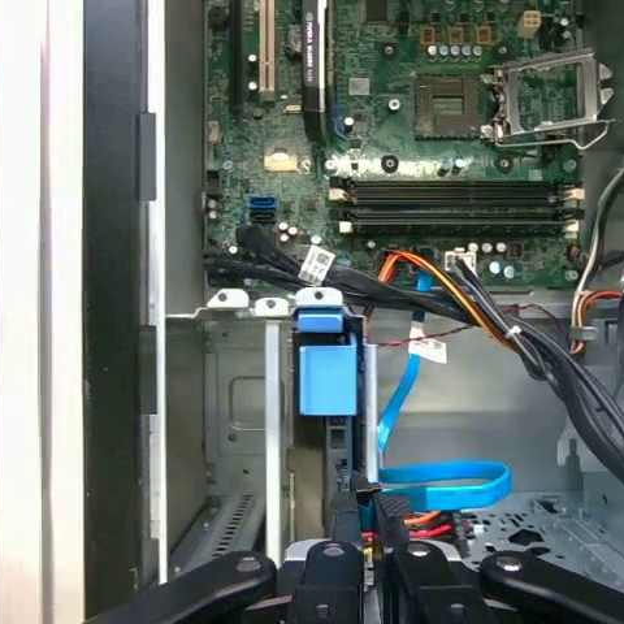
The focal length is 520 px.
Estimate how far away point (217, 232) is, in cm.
33.2
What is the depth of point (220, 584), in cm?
10.1
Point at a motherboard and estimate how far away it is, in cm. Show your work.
Pixel: (352, 111)
Edge pixels: (206, 144), (576, 144)
Size in the image = 576 - 206 = 370 px
Physical size ≈ 24.2 cm
Distance from the camera = focal length * physical size / size in the image = 520 * 24.2 / 370 = 34.0 cm
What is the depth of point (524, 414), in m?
0.353
